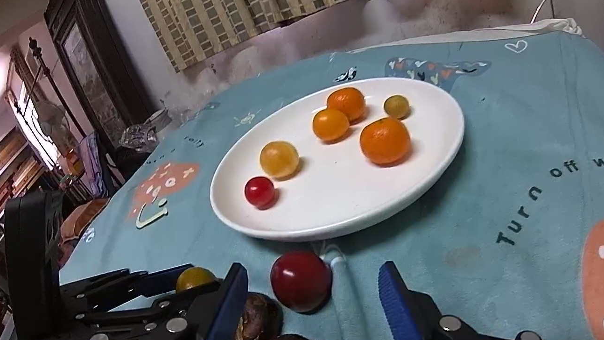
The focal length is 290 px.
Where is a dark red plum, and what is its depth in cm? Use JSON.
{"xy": [300, 280], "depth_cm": 16.8}
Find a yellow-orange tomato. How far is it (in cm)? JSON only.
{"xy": [195, 278], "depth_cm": 19.6}
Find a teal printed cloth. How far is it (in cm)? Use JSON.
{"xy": [551, 217], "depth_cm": 13.3}
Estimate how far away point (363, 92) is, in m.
0.347
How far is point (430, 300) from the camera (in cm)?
9.0
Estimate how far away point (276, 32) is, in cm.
104.7
